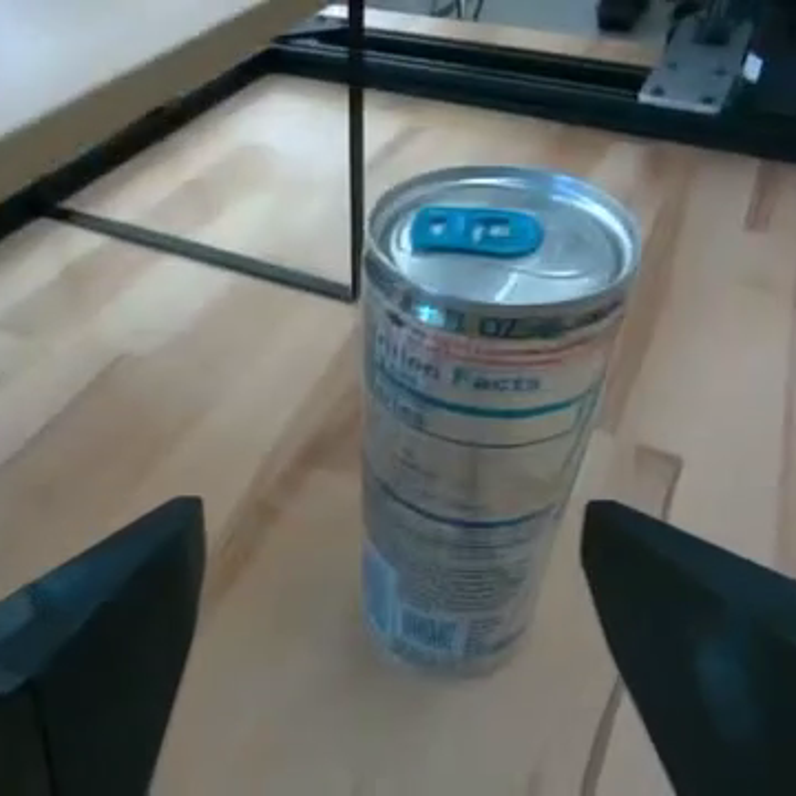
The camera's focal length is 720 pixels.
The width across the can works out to 5 centimeters.
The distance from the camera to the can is 14 centimeters.
